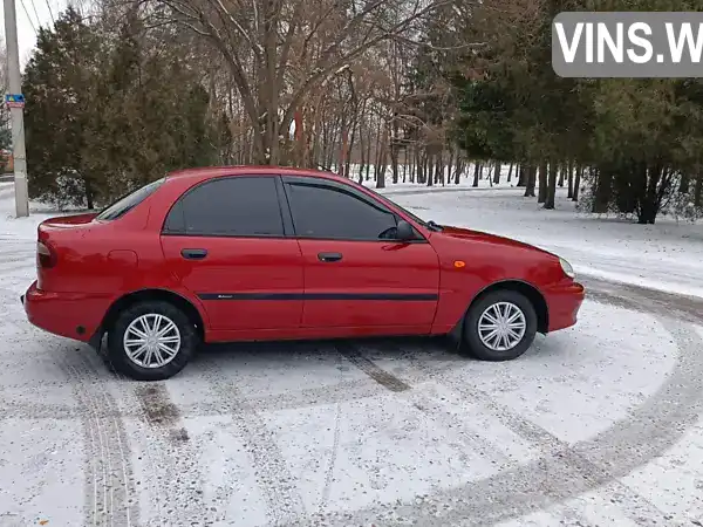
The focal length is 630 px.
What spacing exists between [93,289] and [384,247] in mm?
2168

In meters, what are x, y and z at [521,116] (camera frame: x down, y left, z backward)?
(-4.40, -5.07, -19.31)

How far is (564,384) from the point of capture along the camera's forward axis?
15.8ft

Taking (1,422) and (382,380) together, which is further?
(382,380)

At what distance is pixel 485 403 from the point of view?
4.38 m

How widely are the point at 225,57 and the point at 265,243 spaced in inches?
621

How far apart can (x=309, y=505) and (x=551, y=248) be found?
445 inches

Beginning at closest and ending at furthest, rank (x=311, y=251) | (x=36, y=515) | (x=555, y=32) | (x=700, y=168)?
(x=36, y=515) → (x=311, y=251) → (x=700, y=168) → (x=555, y=32)

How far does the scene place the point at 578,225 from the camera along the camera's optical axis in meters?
18.9

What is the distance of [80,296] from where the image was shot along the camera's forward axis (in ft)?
14.2

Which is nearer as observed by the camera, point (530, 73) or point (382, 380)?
point (382, 380)

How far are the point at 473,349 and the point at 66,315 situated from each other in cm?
318

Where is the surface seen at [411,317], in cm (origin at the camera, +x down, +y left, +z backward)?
(43, -47, -504)

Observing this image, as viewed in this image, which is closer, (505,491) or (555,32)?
(505,491)

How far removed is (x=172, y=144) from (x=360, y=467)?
1644 cm

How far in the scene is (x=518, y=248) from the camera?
17.3ft

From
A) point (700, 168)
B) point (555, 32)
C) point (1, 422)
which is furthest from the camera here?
point (555, 32)

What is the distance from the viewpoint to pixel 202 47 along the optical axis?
1951 centimetres

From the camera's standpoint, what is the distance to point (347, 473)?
11.0 ft

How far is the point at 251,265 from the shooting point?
4564 millimetres

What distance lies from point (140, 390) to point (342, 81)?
116 feet

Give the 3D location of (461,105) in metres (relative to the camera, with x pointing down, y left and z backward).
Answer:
(-5.49, -3.79, -22.35)

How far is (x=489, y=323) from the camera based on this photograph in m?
5.26
